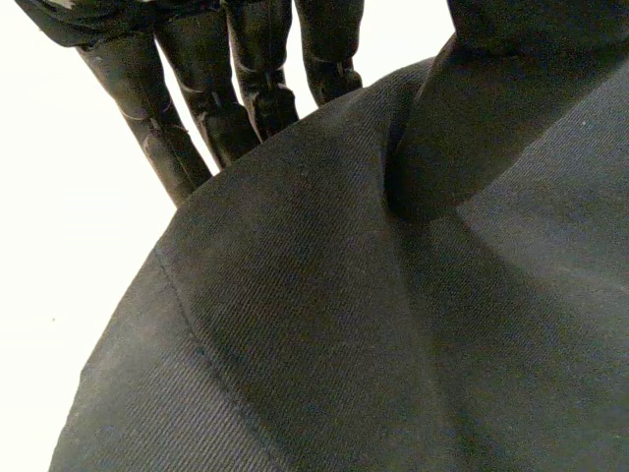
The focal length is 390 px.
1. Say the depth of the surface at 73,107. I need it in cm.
59.3
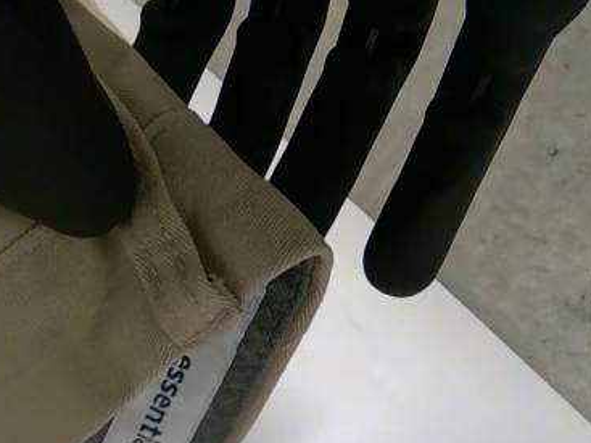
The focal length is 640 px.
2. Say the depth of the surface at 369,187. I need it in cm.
66.8
